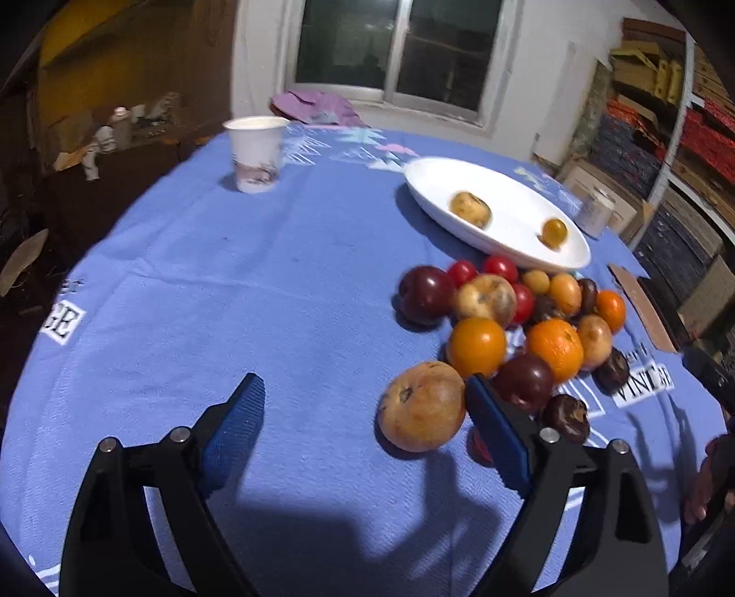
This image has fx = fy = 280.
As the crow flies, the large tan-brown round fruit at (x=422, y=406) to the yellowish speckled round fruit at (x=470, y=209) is 20.7cm.
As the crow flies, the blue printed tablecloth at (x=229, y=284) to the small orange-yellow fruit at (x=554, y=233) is 35.2cm.
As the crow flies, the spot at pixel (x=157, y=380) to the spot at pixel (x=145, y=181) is 109.1cm.
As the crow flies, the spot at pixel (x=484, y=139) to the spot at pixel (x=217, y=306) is 160.9cm.
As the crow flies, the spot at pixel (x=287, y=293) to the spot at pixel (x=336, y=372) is 7.0cm.
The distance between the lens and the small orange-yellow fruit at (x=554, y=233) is 28.2cm.
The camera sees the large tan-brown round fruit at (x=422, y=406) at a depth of 10.7cm.
